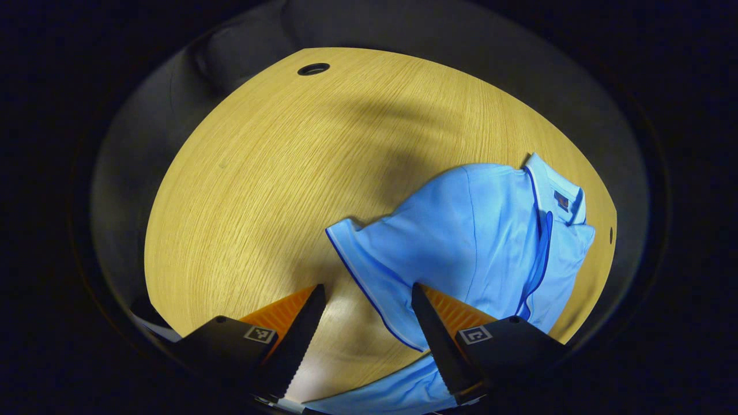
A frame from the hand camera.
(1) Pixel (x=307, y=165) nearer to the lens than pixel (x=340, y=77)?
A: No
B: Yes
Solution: B
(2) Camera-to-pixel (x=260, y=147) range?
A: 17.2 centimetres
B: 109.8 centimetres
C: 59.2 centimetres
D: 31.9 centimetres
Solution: A
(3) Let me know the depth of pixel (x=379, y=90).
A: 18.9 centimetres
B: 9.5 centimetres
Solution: A
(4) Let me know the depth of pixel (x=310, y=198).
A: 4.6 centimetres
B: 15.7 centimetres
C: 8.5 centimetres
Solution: B
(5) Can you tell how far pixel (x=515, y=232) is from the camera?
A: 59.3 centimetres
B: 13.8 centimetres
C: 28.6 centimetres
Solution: B
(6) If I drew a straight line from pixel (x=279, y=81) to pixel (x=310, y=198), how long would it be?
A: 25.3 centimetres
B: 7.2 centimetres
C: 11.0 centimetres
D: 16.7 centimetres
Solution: A
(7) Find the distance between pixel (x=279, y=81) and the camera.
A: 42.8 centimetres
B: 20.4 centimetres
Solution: B
